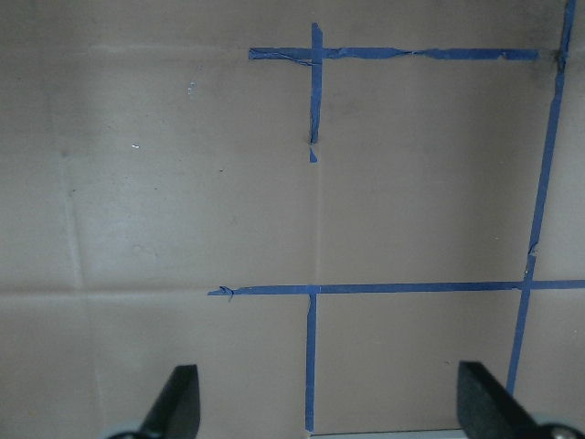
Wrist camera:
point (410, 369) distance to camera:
49.6 cm
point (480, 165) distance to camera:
43.4 cm
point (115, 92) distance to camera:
39.9 cm
